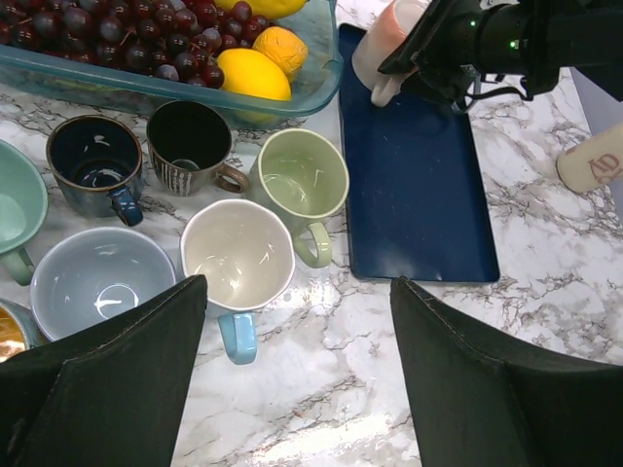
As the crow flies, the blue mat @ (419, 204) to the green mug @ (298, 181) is 172 millimeters.
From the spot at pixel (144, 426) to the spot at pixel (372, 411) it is 342 millimeters.
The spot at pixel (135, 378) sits 91 millimeters from the camera.
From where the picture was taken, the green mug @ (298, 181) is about 419 millimeters away.
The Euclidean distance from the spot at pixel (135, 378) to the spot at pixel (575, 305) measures 640 millimeters.
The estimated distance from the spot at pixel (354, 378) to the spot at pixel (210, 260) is 193 millimeters.
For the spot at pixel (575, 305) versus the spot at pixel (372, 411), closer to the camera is the spot at pixel (372, 411).
